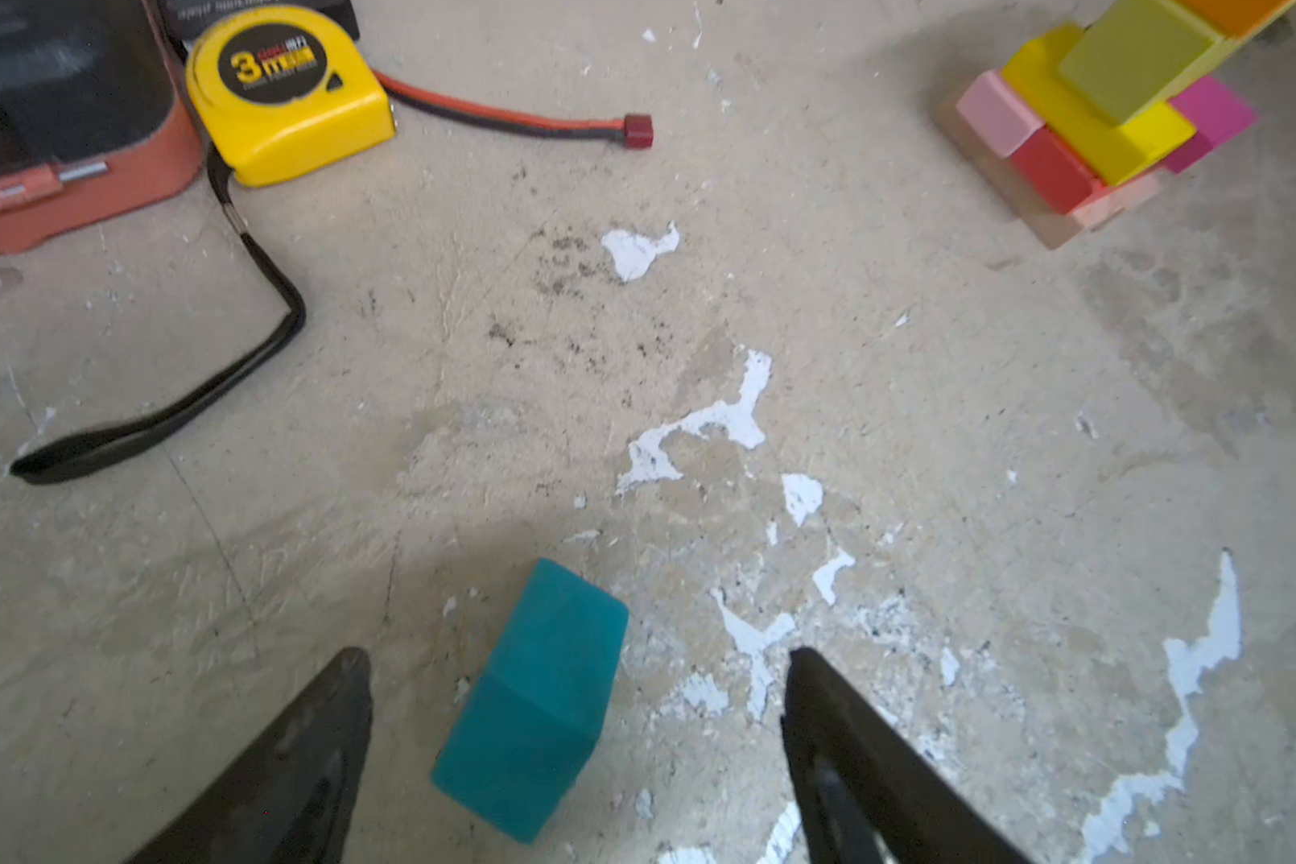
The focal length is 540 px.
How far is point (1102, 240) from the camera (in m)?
0.227
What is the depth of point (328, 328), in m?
0.180
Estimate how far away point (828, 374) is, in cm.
19.1
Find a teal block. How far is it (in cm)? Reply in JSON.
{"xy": [532, 701], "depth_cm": 12.0}
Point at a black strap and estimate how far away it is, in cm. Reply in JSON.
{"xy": [160, 415], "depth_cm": 16.0}
